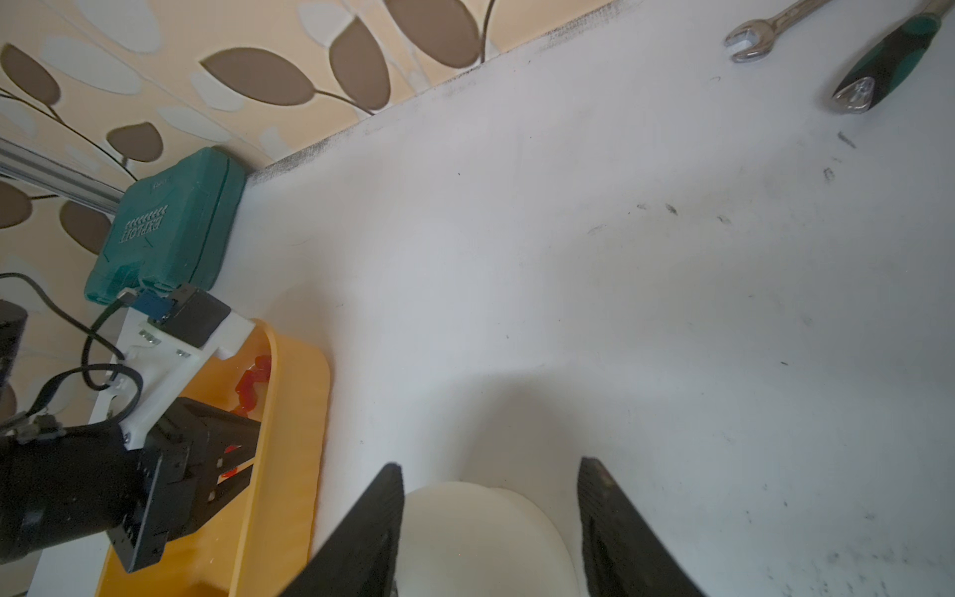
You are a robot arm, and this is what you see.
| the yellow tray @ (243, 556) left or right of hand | left |
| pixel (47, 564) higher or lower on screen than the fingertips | lower |
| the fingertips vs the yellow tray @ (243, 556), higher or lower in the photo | higher |
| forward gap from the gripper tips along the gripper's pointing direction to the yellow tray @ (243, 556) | 5.7 centimetres |
